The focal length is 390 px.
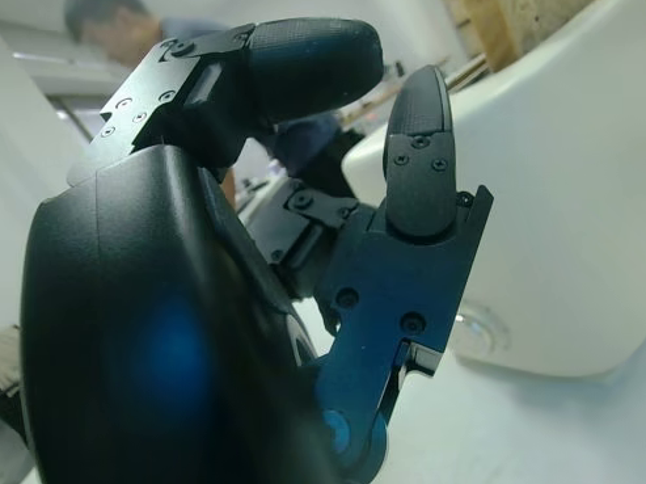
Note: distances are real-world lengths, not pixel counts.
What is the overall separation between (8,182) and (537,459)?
2.939 m

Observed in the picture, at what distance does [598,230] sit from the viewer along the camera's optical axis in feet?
0.634

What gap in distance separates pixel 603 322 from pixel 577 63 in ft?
0.421

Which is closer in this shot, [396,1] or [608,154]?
[608,154]

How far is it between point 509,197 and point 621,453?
130 mm

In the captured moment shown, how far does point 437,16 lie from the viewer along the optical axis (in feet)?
10.639

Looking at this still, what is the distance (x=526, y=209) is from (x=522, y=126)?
0.123 ft

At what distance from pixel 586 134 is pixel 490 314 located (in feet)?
0.331

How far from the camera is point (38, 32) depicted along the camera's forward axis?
2.965 metres

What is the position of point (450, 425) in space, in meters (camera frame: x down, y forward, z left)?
(0.114, 0.239, -0.079)

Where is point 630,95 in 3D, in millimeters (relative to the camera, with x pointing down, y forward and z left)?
(-82, 217, -171)

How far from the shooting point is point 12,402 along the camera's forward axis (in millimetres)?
1592

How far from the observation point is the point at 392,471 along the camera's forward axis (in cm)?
23.4

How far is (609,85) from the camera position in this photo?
0.205 meters

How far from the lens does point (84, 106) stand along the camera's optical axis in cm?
332.6

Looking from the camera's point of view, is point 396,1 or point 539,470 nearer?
point 539,470

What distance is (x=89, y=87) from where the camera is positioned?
3349mm

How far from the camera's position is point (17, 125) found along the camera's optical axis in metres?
2.486

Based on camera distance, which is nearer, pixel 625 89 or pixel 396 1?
pixel 625 89

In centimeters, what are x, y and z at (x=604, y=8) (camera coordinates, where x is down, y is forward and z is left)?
(-12.7, 21.2, -15.3)

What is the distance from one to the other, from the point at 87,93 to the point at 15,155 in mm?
1222
